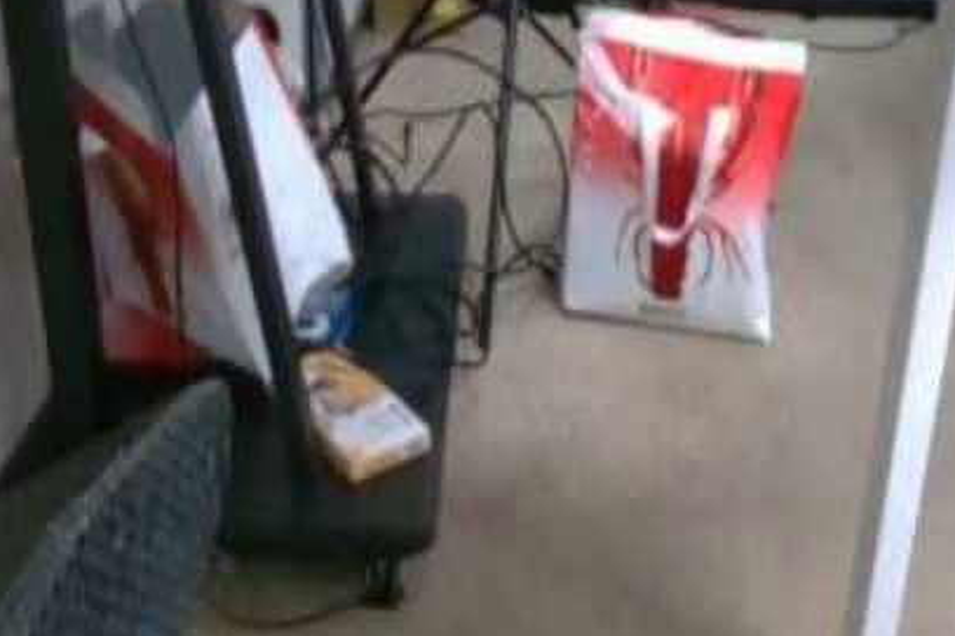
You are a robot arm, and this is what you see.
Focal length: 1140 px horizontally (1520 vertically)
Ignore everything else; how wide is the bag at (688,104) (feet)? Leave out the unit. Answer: 0.9
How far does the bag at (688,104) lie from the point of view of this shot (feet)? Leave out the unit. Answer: 4.8
